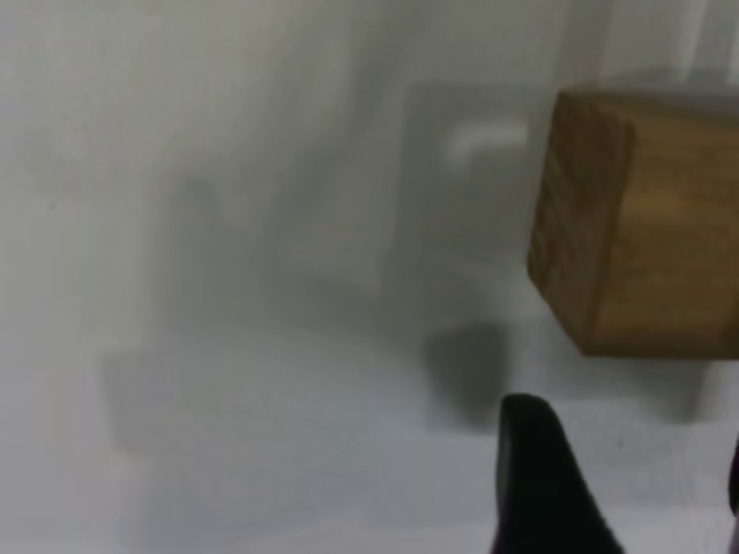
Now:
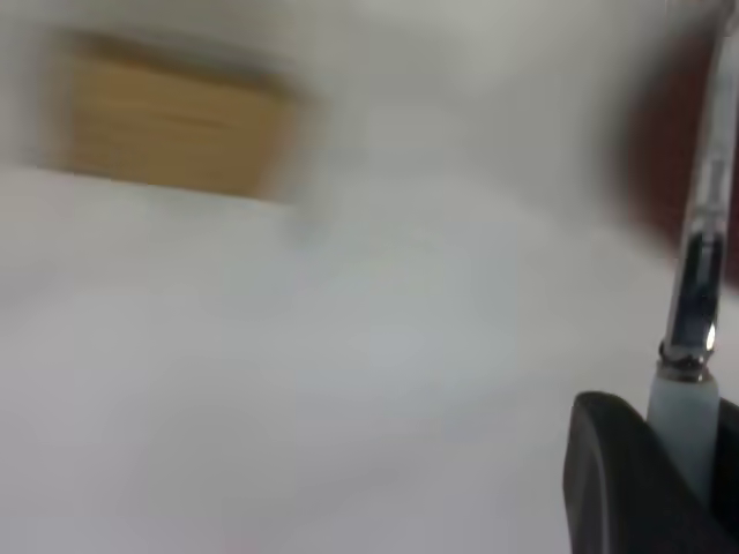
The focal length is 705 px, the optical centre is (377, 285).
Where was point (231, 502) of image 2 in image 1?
out of view
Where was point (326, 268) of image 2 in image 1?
out of view
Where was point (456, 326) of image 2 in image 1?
out of view
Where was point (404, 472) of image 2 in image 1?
out of view
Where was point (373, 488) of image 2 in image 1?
out of view
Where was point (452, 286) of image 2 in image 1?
out of view
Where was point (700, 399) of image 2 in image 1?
on the gripper
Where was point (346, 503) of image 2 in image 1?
out of view
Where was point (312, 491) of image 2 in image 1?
out of view
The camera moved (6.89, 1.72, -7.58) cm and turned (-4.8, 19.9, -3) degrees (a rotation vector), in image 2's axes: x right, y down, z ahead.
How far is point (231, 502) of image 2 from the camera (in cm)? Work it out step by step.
Match in image 1: out of view, so can't triangulate
Depth ≈ 28.6 cm
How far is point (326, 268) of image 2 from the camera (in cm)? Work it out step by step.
Match in image 1: out of view, so can't triangulate
Depth ≈ 24.7 cm
